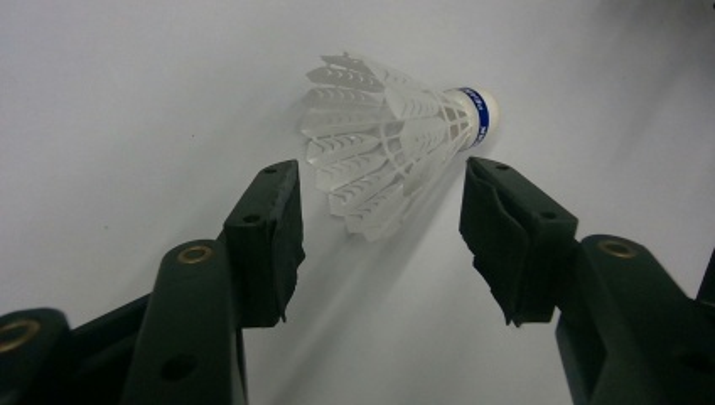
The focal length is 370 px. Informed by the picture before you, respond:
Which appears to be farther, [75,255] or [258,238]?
[75,255]

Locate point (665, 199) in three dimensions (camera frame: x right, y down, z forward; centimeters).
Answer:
(15.9, -0.1, 18.8)

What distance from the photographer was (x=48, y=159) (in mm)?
138

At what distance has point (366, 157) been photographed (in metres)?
0.161

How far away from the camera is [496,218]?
0.088m

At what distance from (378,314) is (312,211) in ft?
0.164

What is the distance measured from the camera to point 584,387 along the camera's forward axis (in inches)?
2.59

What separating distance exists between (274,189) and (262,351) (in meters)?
0.077

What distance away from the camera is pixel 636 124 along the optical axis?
0.640 ft

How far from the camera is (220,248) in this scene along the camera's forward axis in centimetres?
7.5

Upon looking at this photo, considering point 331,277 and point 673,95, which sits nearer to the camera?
point 331,277

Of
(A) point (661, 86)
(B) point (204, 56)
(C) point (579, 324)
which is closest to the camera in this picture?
(C) point (579, 324)

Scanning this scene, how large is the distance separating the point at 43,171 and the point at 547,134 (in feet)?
0.720

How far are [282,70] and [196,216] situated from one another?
74 mm

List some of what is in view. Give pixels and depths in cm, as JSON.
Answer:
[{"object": "feathers", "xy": [371, 159], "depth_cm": 16.1}]

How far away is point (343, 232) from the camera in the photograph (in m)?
0.153

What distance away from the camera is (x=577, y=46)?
19.9cm

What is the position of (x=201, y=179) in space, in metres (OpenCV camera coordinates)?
(-0.063, -0.009, 0.147)
